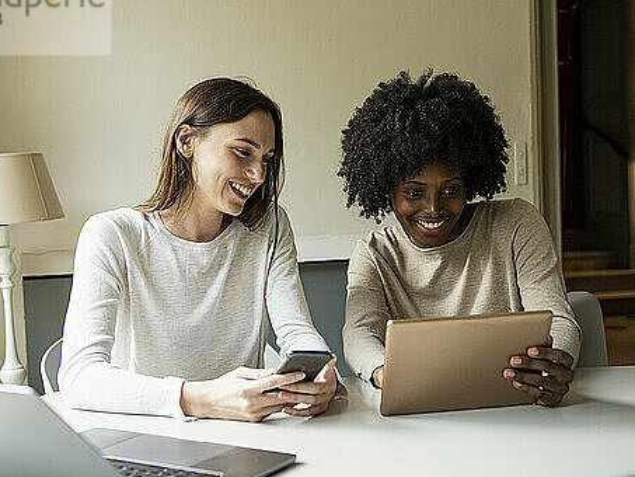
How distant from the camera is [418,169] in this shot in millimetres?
2106

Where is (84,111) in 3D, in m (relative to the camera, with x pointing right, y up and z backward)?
(-0.76, 0.42, -3.19)

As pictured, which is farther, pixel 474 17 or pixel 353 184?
pixel 474 17

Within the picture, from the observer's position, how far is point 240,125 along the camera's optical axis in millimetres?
2005

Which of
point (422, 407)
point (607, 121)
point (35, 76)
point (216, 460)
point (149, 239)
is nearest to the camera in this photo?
point (216, 460)

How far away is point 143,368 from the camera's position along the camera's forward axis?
1.97 m

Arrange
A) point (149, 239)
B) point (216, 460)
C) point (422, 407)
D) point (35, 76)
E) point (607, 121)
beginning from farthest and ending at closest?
1. point (607, 121)
2. point (35, 76)
3. point (149, 239)
4. point (422, 407)
5. point (216, 460)

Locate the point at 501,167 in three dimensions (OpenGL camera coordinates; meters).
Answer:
(0.44, 0.17, -2.32)

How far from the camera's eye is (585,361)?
7.14ft

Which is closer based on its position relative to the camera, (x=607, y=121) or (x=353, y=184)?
(x=353, y=184)

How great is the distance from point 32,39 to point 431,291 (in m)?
1.72

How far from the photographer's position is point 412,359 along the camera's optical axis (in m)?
1.61

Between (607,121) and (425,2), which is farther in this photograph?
(607,121)

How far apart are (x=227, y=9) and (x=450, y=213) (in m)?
1.50

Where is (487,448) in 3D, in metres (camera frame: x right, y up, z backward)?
(0.25, -0.31, -1.46)

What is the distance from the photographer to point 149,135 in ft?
10.6

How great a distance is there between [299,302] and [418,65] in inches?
62.8

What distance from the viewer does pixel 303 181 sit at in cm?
333

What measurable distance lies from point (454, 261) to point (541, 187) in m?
1.46

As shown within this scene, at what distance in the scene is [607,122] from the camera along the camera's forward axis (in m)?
5.19

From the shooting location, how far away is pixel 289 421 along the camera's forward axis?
1.62 m

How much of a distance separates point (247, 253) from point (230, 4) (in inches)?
56.5

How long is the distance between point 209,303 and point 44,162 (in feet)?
3.70
